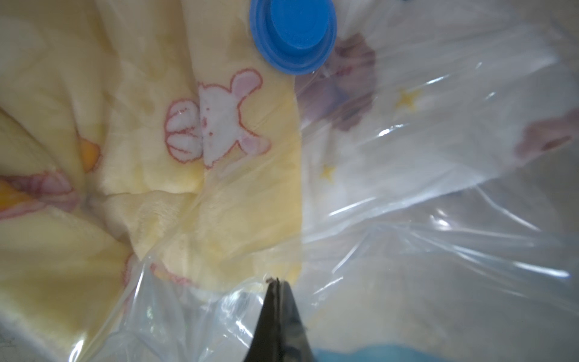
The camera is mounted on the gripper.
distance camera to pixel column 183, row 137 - 15 centimeters
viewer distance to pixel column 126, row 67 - 14 centimeters
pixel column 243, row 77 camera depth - 13 centimeters
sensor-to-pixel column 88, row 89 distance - 14 centimeters
